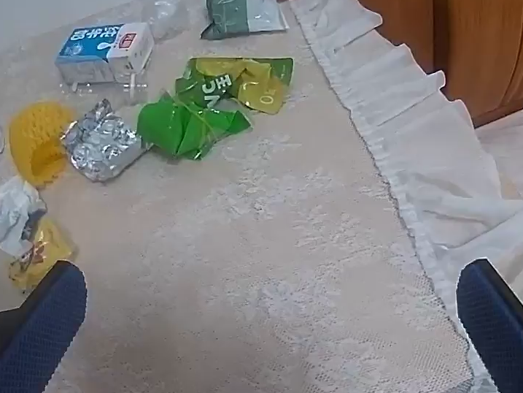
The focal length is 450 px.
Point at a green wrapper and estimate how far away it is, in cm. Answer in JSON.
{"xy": [184, 130], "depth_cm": 38.3}
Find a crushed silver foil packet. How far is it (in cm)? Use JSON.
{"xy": [103, 147], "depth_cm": 42.0}
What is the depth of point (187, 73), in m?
0.442
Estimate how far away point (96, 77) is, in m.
0.485
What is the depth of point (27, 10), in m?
0.564
